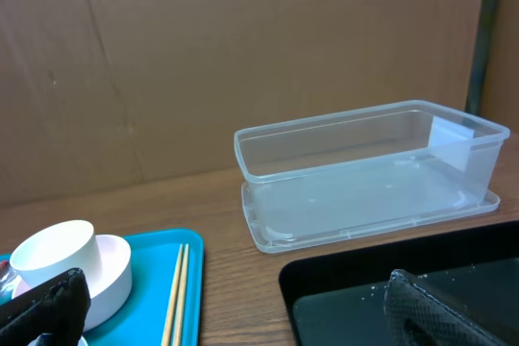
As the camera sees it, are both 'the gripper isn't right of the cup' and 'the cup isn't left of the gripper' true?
no
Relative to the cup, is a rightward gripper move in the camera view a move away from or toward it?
away from
